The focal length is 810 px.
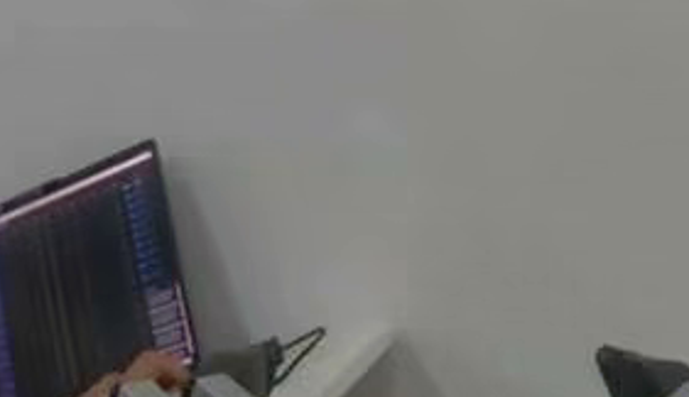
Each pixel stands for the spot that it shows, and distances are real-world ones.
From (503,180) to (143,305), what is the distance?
1.282 ft

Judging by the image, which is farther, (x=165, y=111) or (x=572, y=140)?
(x=165, y=111)

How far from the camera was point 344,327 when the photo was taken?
0.818 meters

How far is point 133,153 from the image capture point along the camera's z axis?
853mm

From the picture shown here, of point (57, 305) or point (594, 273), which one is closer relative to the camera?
point (594, 273)

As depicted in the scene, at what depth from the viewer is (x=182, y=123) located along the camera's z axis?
85.1 cm

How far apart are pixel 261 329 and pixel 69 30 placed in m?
0.380

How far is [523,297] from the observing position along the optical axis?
73.8cm

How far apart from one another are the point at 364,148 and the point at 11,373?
486 millimetres

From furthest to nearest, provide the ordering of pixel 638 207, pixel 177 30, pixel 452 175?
1. pixel 177 30
2. pixel 452 175
3. pixel 638 207

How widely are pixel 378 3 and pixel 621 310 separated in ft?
1.159

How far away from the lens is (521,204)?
0.722 meters

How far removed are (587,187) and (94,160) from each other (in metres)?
0.531

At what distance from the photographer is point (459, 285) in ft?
2.496

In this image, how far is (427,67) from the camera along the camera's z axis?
733 millimetres

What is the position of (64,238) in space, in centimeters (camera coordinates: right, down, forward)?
(-30.0, 4.3, 90.2)

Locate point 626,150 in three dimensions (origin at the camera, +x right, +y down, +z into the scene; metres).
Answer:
(0.243, -0.041, 0.675)

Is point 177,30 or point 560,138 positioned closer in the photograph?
point 560,138

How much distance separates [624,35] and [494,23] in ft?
0.370

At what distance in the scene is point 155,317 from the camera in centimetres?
84.2

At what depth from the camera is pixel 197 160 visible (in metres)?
0.853

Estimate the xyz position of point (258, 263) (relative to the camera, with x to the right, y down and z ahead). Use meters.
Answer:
(-0.086, 0.066, 0.846)

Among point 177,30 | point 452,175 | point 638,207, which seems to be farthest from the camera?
point 177,30
